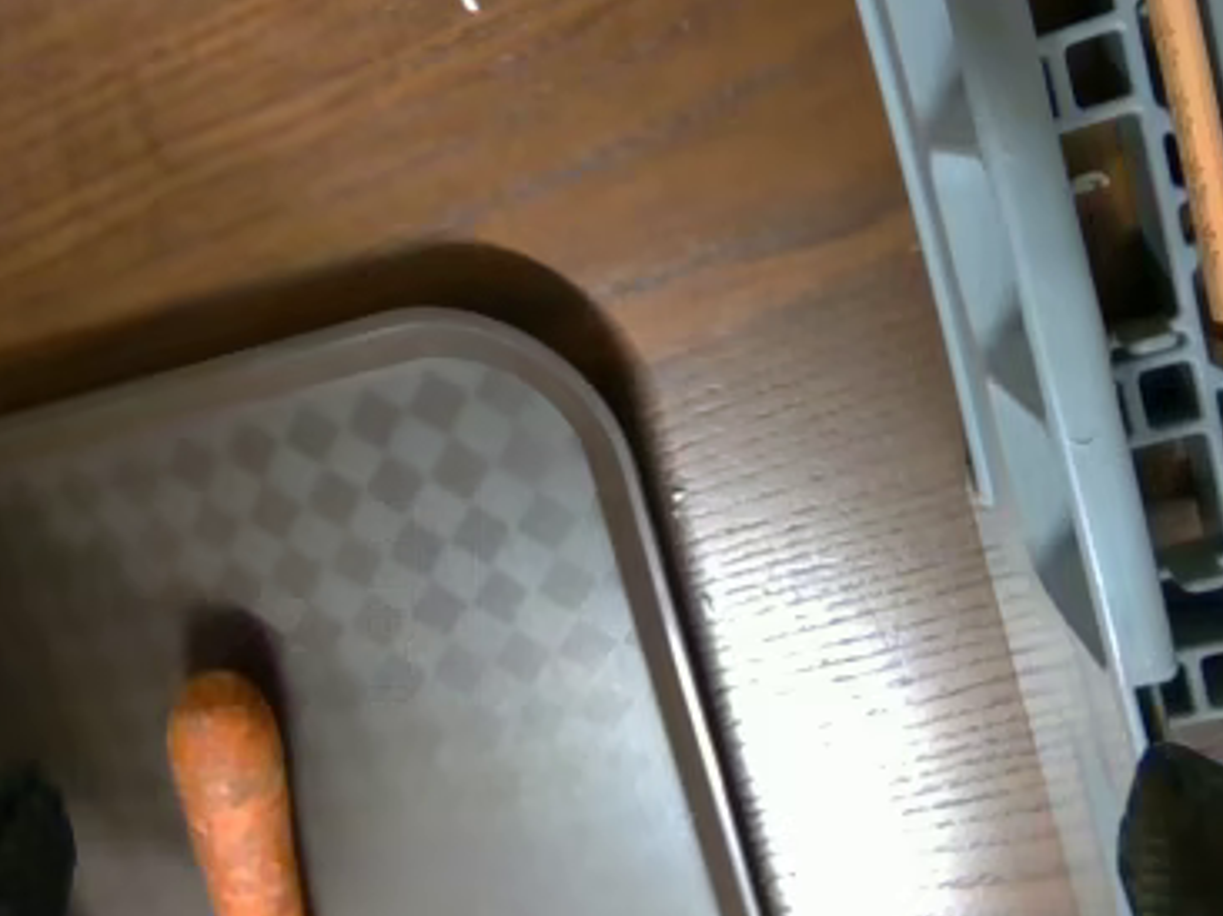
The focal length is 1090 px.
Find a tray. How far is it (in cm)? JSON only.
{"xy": [362, 486], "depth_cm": 27.8}
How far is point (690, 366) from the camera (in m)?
0.256
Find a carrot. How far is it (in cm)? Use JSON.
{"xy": [222, 730], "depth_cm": 27.9}
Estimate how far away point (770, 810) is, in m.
0.287
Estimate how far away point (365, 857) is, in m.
0.314
